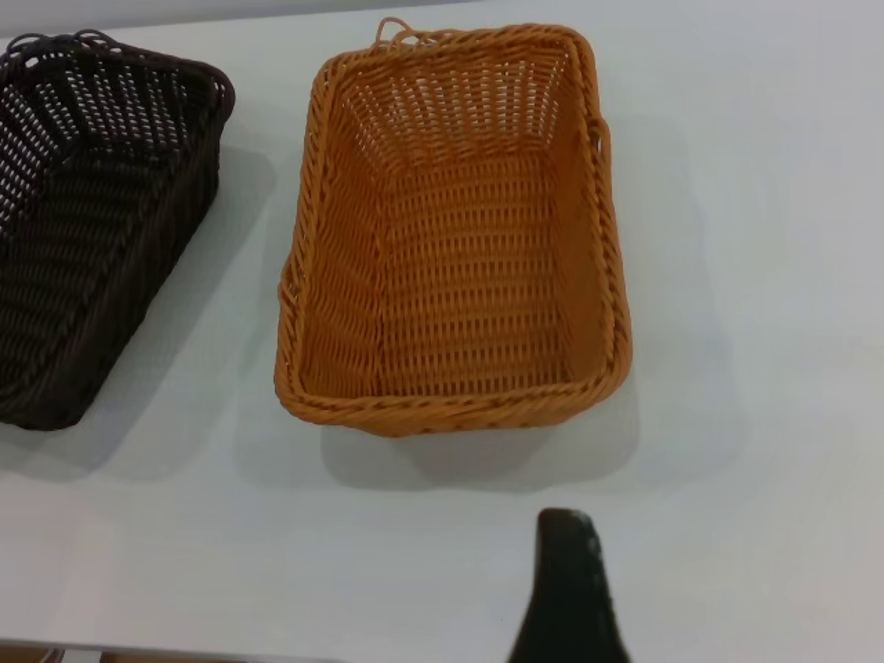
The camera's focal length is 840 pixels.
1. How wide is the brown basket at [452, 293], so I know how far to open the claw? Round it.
7 inches
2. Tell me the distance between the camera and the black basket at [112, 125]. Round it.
26 inches
